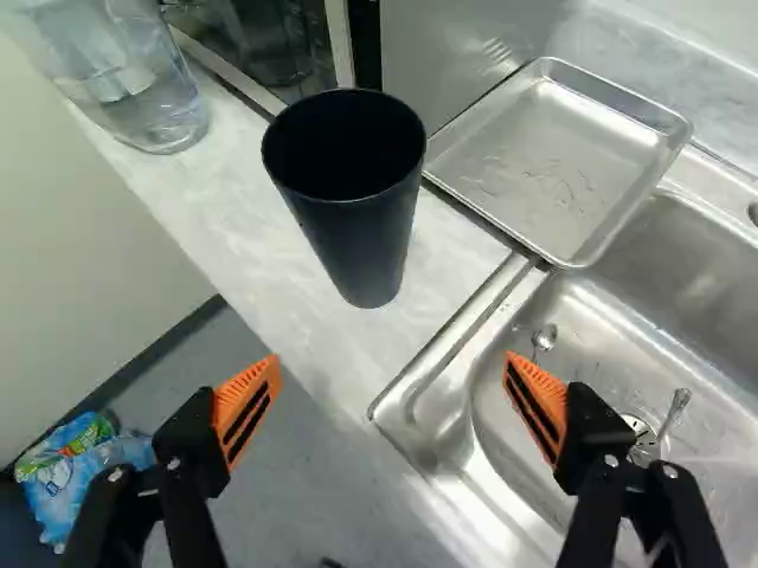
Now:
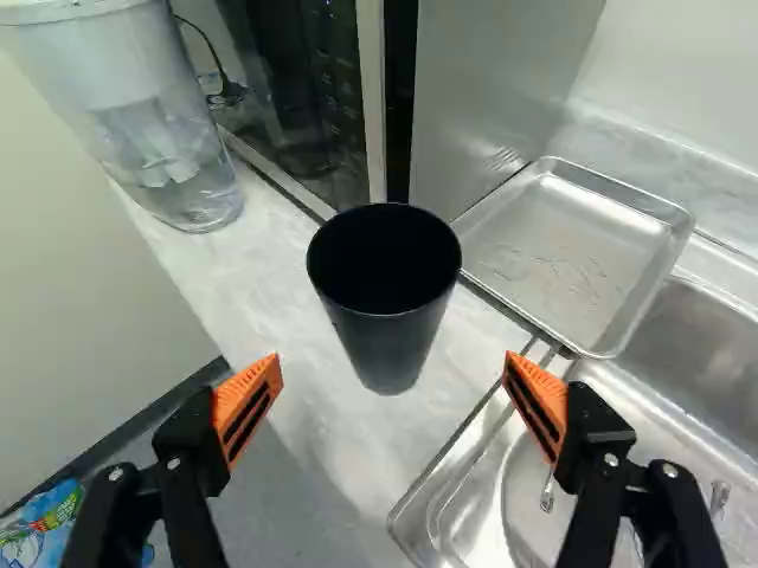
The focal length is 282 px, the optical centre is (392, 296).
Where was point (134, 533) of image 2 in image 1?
on the gripper
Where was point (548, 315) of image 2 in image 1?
[529, 229]
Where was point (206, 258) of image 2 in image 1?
[177, 182]
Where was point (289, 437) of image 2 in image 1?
[276, 347]
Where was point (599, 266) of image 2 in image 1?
[587, 180]
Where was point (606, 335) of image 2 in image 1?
[584, 247]
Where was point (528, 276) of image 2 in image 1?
[513, 191]
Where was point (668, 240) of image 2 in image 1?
[661, 152]
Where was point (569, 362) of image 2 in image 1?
[545, 275]
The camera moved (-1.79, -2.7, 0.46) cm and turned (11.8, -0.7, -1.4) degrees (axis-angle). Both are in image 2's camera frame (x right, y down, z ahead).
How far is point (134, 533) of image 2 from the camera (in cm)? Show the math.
Match in image 1: it moves with the camera, so can't triangulate
Estimated depth ≈ 9.7 cm
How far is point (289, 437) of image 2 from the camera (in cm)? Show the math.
Match in image 1: (276, 347)
Lens distortion: small
Without the rotation = (276, 347) rotated by (-11.8, 0.7, 1.4) degrees = (271, 407)
Disparity in y = 407 - 437 = -30 px
Pixels from centre = 407 - 296 = 111 px
Depth = (focal length · move down - pixels from centre · move ahead) / disparity = (282 · (-2.7) - 111 · 0.46) / (-30) = (-761.4 - 51.06) / (-30) = -812.46 / (-30) = 27.1 cm
